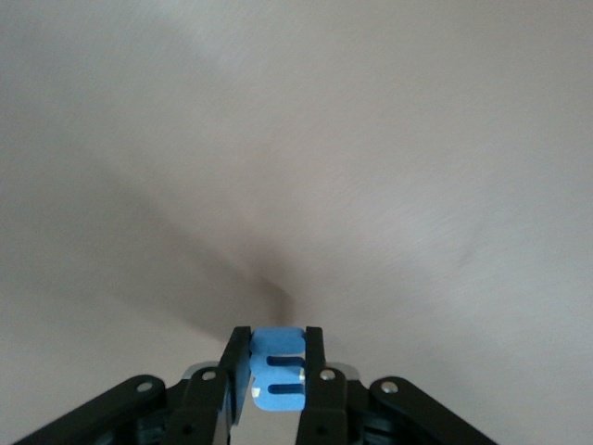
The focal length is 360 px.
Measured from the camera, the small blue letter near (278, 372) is 14 centimetres away.
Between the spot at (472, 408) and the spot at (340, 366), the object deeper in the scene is the spot at (472, 408).
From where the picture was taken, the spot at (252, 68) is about 15 centimetres away.
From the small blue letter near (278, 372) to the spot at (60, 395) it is 12 centimetres.
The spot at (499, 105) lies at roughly 17 centimetres from the camera.
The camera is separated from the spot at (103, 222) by 16 centimetres.
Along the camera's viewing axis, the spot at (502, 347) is 19 centimetres out.
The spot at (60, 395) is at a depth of 18 centimetres.
